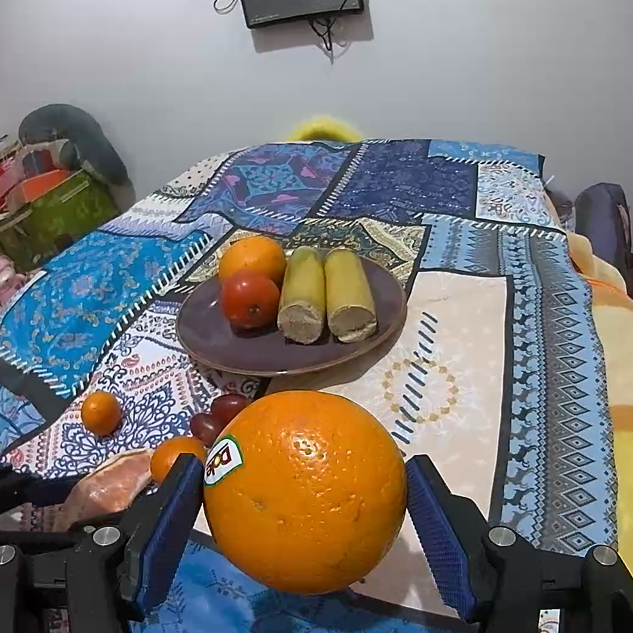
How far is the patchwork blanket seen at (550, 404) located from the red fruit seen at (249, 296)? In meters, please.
0.236 m

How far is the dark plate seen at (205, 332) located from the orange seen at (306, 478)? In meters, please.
0.233 m

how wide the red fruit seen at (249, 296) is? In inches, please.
1.8 in

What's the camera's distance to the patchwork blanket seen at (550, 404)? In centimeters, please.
21.9 cm

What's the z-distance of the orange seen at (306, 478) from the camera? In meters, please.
0.096 m

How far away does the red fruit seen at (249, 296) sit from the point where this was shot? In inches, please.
11.2 in

